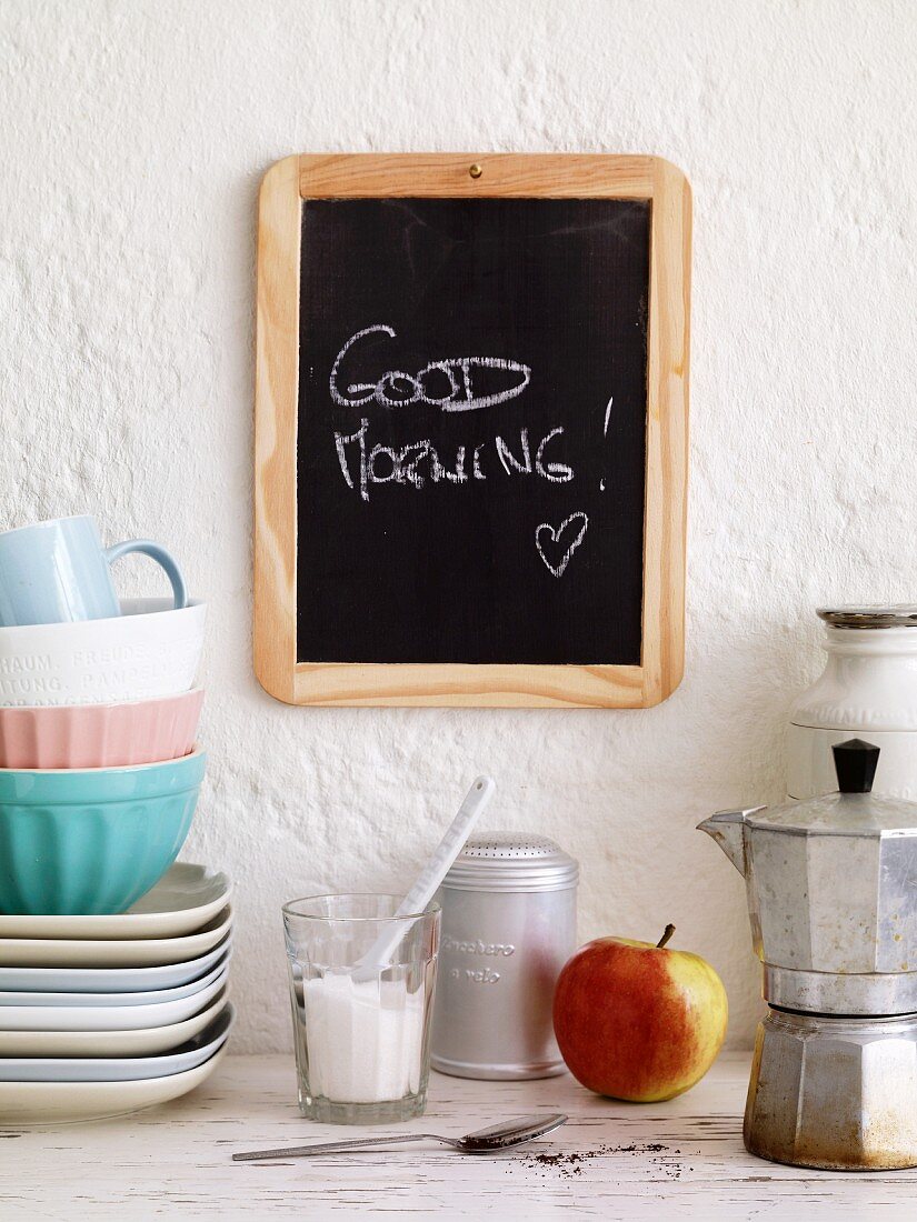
Operator: Let me know the length of the metal teaspoon seen at x=460, y=1144. (in metres)
Robot: Looks like 0.141 metres.
Operator: How wide is the drinking glass seen at x=362, y=1007 where the fingers would close on it in metres?
Robot: It measures about 0.060 metres.
Operator: I need the length of the perforated shaker lid seen at x=512, y=864. (in metres)
Robot: About 0.058 metres.
Operator: Find the true width of the red and yellow apple seen at x=638, y=1018. (in metres)
Robot: That'd be about 0.077 metres.
Operator: Checking: how far is the red and yellow apple seen at x=638, y=1018 from my camera right now in metres?
Robot: Roughly 0.826 metres from the viewpoint.
Operator: Determine the length of the metal sugar shaker seen at x=504, y=957. (in metres)
Robot: My estimate is 0.114 metres.
